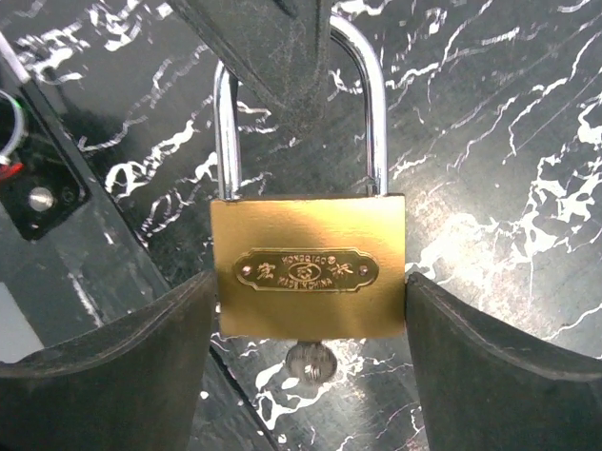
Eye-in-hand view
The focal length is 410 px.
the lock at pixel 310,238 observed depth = 5.5 inches
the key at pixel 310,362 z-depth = 5.9 inches
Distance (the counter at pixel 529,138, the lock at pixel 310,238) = 9.0 inches
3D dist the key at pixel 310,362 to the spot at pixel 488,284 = 7.5 inches
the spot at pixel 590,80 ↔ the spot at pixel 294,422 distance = 12.9 inches
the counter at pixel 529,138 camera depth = 11.4 inches
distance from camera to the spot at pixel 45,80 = 14.4 inches
